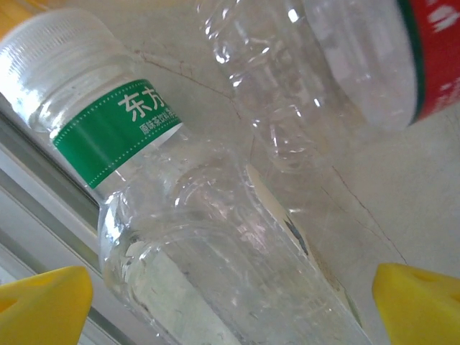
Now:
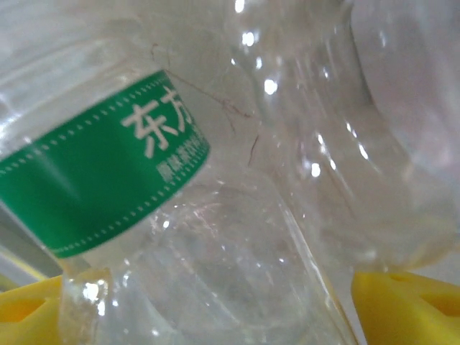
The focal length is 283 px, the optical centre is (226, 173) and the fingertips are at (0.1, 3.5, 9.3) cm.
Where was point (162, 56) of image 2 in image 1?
[187, 69]
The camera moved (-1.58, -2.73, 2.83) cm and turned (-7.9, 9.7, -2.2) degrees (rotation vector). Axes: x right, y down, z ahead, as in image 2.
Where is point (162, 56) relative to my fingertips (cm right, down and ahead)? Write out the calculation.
In image 1: (187, 69)
Lens distortion: small
With the camera's turn undone = (187, 69) rotated by (7.9, -9.7, 2.2) degrees = (137, 14)
Shift in y = 14 - 56 = -42 px
Pixels from centre = 14 - 173 = -159 px
Depth = (focal length × move down - pixels from centre × move ahead) / shift = (283 × (-2.73) - (-159) × 2.83) / (-42) = (-772.59 - (-449.97)) / (-42) = -322.62 / (-42) = 7.7 cm
Right of the camera = (x - centre x) × depth / focal length = (162 - 226) × 7.7 / 283 = -1.7 cm
Down from the camera = (y - centre y) × depth / focal length = (56 - 173) × 7.7 / 283 = -3.2 cm
Offset = (right, down, depth) - fingertips = (-1.7, -3.2, 7.7) - (0.1, 3.5, 9.3) = (-1.8, -6.7, -1.6) cm
Between the fingers? no
